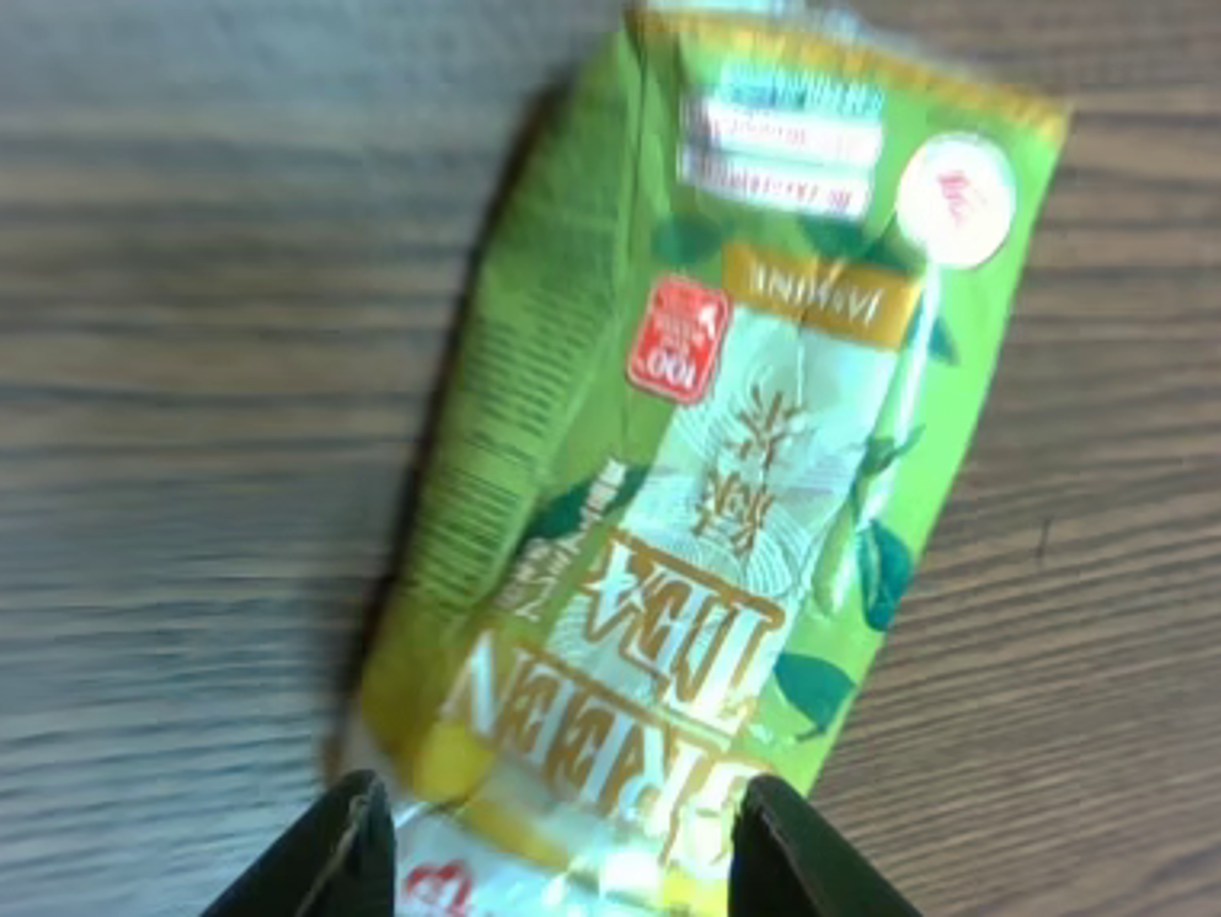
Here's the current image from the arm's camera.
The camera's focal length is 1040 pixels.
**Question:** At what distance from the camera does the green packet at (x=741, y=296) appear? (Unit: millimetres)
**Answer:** 130 mm

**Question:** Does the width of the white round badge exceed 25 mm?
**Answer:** No

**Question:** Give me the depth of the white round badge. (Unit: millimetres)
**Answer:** 123 mm

